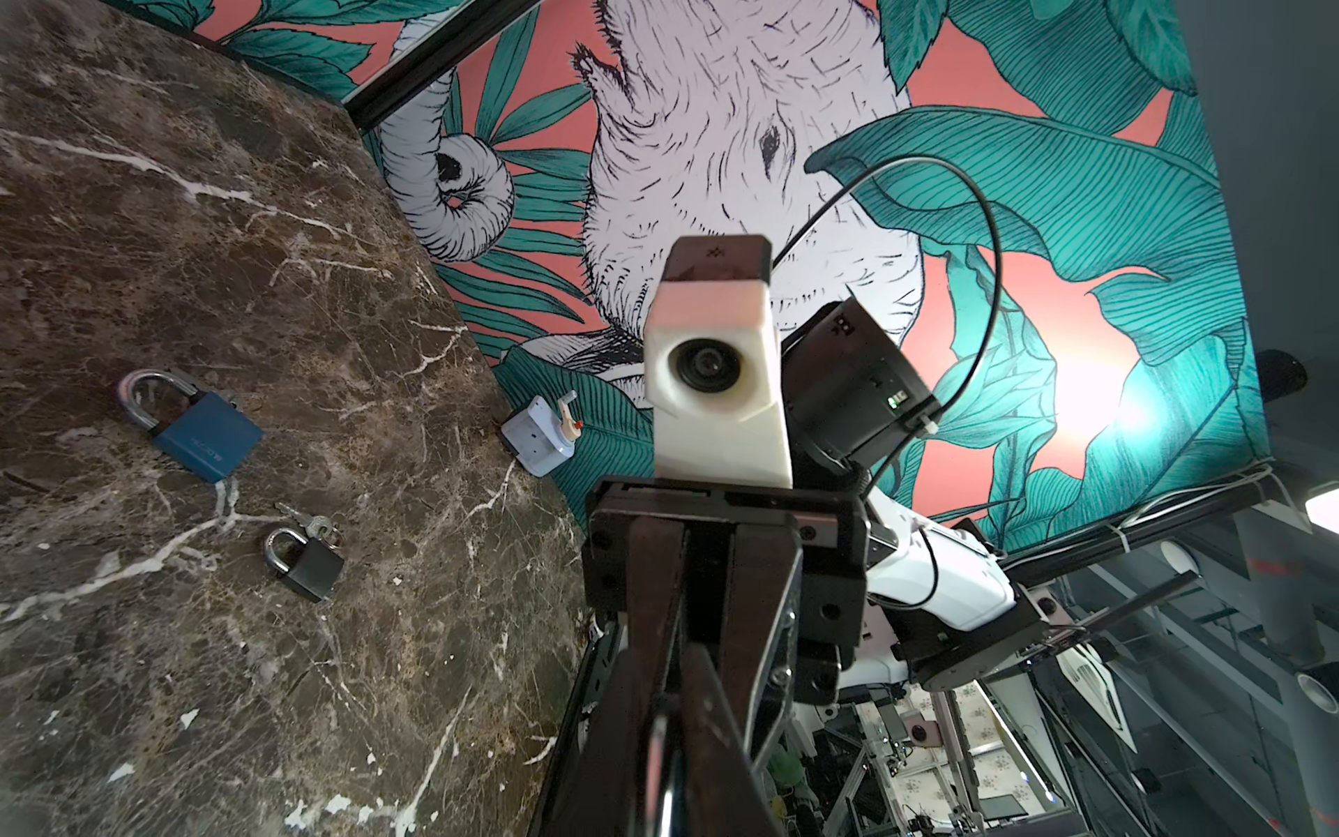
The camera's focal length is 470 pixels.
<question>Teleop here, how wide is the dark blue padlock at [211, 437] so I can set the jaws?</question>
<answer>4 cm</answer>
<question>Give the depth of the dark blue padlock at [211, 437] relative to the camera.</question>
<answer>29 cm</answer>
